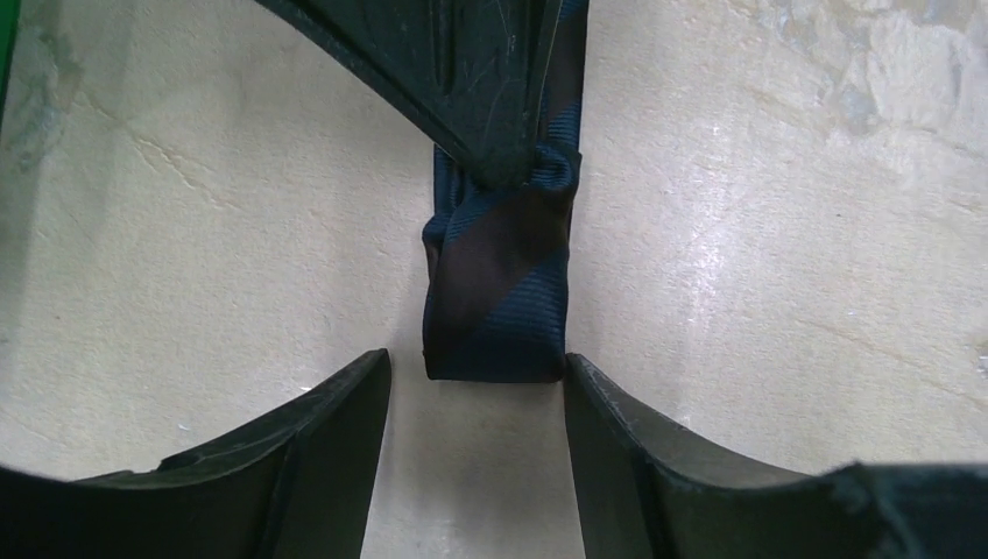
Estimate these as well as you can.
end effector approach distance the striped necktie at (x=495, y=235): 0.010m
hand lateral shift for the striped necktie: 0.006m right
